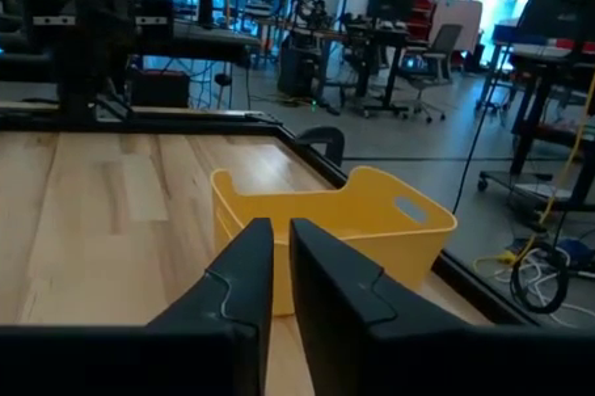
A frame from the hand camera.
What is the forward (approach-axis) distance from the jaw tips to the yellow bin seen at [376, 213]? 31.4 cm
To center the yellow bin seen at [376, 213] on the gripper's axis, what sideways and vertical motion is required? 14.1 cm to the right, 15.5 cm down
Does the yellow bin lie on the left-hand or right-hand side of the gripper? right
